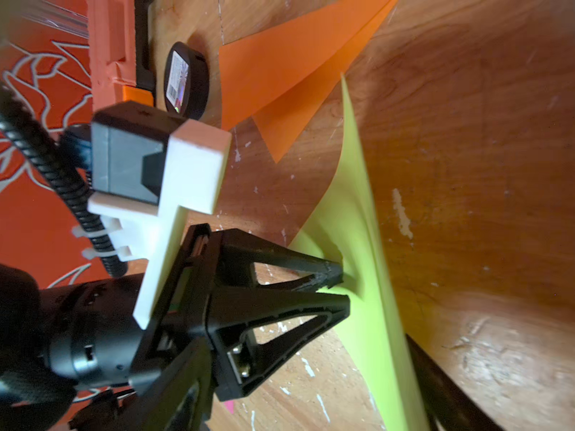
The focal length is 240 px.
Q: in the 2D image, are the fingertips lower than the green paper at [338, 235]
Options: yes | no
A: yes
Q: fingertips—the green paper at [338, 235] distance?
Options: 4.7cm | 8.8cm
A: 8.8cm
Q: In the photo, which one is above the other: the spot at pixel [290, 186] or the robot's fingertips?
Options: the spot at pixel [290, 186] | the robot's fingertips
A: the spot at pixel [290, 186]
